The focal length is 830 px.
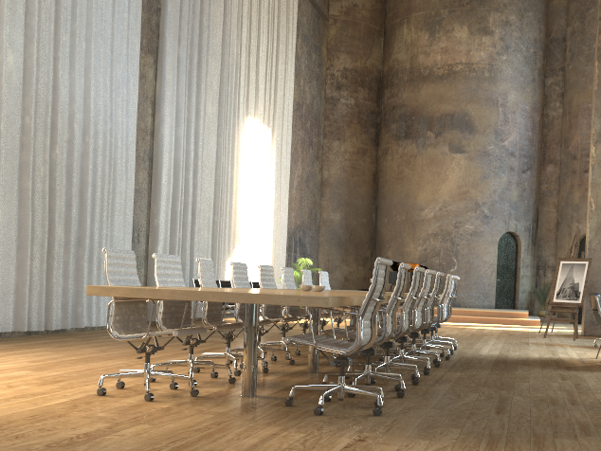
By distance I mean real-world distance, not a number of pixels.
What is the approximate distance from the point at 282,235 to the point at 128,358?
510 inches

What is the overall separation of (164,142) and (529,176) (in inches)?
550

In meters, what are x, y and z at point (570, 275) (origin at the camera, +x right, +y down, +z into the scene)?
(5.08, 0.94, 15.59)

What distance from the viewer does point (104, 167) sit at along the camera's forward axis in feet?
40.4

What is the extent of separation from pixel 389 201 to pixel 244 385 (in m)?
20.0

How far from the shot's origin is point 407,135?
82.5ft

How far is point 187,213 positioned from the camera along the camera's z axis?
1517 centimetres

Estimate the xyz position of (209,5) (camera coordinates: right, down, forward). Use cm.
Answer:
(-171, -415, 1622)

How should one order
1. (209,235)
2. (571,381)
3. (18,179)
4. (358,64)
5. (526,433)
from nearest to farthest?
(526,433)
(571,381)
(18,179)
(209,235)
(358,64)

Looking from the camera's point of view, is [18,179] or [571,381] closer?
[571,381]

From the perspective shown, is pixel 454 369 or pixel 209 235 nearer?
pixel 454 369

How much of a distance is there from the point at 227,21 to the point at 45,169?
7225 millimetres

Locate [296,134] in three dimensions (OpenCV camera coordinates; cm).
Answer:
(-11, -244, 2274)

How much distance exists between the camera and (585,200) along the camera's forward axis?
24.0 m

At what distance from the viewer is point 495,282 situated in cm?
2411

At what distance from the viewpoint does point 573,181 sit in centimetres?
2452

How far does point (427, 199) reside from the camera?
24.5 m

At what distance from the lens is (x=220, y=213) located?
55.2 ft

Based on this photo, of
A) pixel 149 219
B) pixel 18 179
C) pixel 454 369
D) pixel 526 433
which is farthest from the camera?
pixel 149 219

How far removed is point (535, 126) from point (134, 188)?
15416mm

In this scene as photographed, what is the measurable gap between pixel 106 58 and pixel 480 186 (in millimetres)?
14324

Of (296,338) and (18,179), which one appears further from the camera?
(18,179)

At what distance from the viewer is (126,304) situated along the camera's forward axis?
5.86 m
